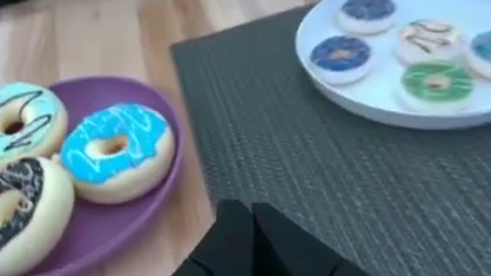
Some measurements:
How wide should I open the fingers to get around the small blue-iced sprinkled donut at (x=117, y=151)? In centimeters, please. 7.3 cm
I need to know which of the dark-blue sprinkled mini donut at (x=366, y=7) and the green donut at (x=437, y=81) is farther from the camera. the dark-blue sprinkled mini donut
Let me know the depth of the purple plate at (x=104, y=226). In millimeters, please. 300 mm
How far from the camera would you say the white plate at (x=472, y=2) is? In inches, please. 15.5 in
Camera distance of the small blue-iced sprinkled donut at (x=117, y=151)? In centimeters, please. 32.0 cm
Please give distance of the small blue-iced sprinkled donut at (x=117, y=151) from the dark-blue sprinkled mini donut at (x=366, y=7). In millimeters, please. 255 mm
